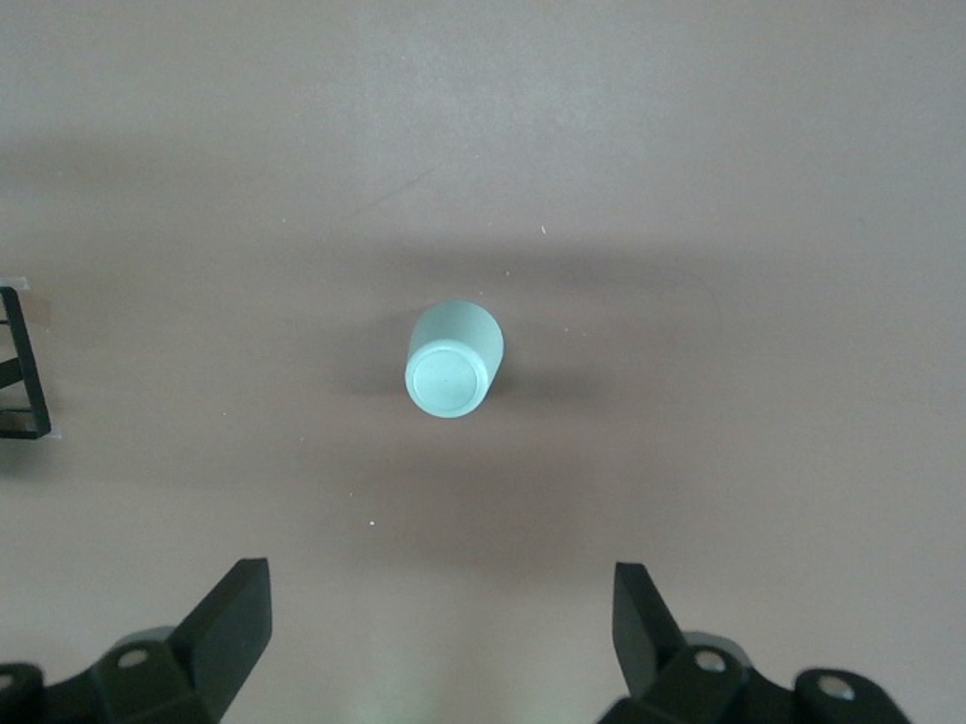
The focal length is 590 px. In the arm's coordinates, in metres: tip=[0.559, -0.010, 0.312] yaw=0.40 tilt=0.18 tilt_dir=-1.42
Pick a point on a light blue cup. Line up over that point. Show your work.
Light blue cup: at (458, 338)
Where the gripper would land: (483, 346)
Error right in the picture ~ -0.016 m
Error up in the picture ~ 0.008 m
Picture right, in the arm's axes = (cos(yaw), sin(yaw)) = (cos(0.40), sin(0.40)) = (0.921, 0.389)
Picture up, in the arm's axes = (-sin(yaw), cos(yaw)) = (-0.389, 0.921)
Move = error right * picture right + error up * picture up = -0.016 * (0.921, 0.389) + 0.008 * (-0.389, 0.921) = (-0.018, 0.001) m
New position = tip + move = (0.559, -0.010) + (-0.018, 0.001) = (0.541, -0.009) m
Length of the move = sqrt((-0.018)**2 + 0.001**2) = 0.018 m
Already lined up (within 0.02 m)? 0.018 < 0.02, so yes
